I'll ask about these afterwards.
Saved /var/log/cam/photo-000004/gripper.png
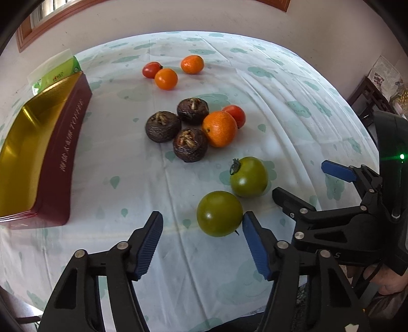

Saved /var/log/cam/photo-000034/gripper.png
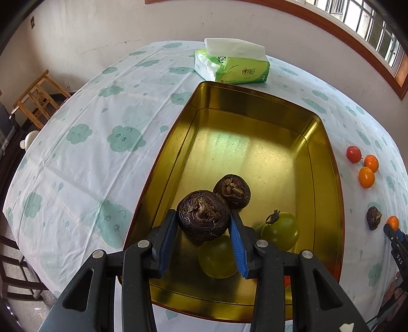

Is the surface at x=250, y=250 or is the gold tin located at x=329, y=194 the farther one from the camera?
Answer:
Of the surface at x=250, y=250 and the gold tin located at x=329, y=194, the one sitting further away is the gold tin located at x=329, y=194.
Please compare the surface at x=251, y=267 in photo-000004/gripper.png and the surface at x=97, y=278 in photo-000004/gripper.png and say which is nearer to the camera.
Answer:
Comparing how far the surface at x=251, y=267 in photo-000004/gripper.png and the surface at x=97, y=278 in photo-000004/gripper.png are from the camera, the nearer is the surface at x=97, y=278 in photo-000004/gripper.png.
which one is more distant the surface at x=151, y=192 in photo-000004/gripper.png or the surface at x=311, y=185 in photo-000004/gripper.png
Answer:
Of the surface at x=151, y=192 in photo-000004/gripper.png and the surface at x=311, y=185 in photo-000004/gripper.png, the more remote from the camera is the surface at x=311, y=185 in photo-000004/gripper.png.
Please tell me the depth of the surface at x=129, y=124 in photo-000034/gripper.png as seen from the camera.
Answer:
The surface at x=129, y=124 in photo-000034/gripper.png sits 20.6 cm from the camera.
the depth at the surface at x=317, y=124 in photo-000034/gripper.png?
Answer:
The depth of the surface at x=317, y=124 in photo-000034/gripper.png is 16.9 cm.
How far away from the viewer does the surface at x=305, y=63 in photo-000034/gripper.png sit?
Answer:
From the lens, the surface at x=305, y=63 in photo-000034/gripper.png is about 48.6 cm away.
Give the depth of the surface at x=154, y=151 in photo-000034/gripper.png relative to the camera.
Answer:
Measured from the camera, the surface at x=154, y=151 in photo-000034/gripper.png is 18.3 cm away.
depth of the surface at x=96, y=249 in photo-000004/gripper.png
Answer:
From where the picture was taken, the surface at x=96, y=249 in photo-000004/gripper.png is about 10.9 cm away.
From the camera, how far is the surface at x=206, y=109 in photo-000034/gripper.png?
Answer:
The camera is separated from the surface at x=206, y=109 in photo-000034/gripper.png by 21.4 cm.
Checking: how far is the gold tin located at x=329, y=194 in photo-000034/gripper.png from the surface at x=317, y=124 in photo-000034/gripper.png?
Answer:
From the gold tin located at x=329, y=194 in photo-000034/gripper.png to the surface at x=317, y=124 in photo-000034/gripper.png it is 10.1 cm.
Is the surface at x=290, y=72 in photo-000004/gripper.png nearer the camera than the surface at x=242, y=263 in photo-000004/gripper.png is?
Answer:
no
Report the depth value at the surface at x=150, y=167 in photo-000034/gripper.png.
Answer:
From the lens, the surface at x=150, y=167 in photo-000034/gripper.png is about 17.2 cm away.
